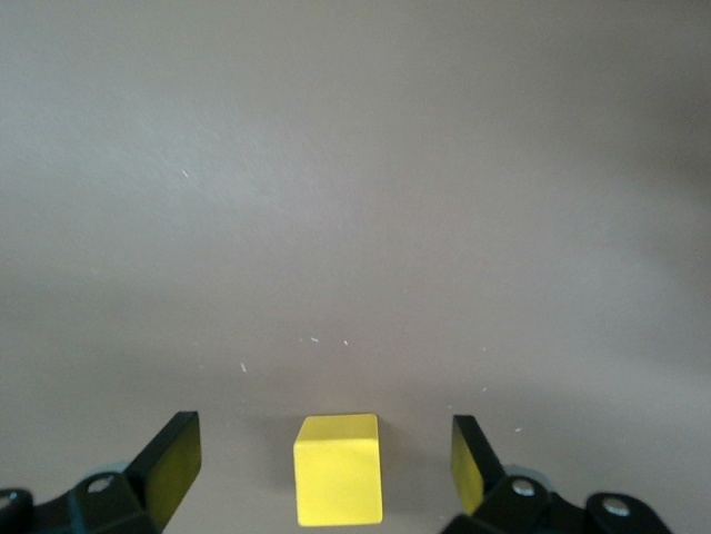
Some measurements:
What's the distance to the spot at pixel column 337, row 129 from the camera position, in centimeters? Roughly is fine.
The camera is 30 cm from the spot at pixel column 337, row 129.
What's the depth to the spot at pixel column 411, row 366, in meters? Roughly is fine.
0.29 m, roughly.
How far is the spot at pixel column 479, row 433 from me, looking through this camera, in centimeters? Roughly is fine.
That's 13 cm.
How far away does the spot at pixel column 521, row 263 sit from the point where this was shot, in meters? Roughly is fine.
Depth: 0.29 m.
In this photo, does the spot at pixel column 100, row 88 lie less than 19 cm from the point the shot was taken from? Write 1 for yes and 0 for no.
0
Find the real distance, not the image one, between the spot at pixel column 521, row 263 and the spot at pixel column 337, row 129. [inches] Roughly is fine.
It's about 6 in.
